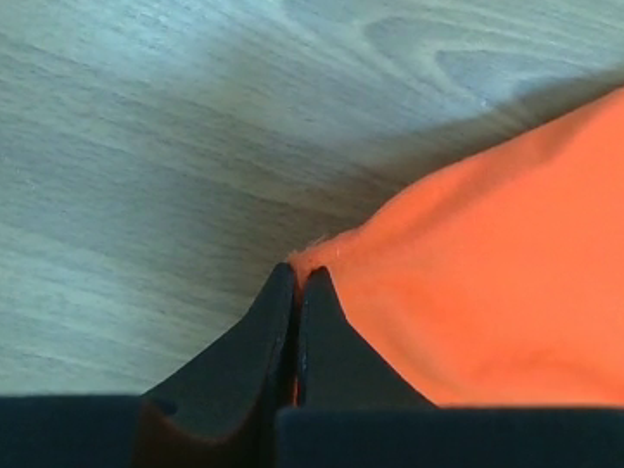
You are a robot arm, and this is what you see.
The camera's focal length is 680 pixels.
Work out how far point (294,152) is from point (431,277). Report lengths in cm.
6.0
How far back from the lens is point (258,68) (cm)?
19.8
Can you measure point (498,180) to point (146,296) (cm)?
11.5
Which is the far one, point (322,278) or point (431,277)?
point (431,277)
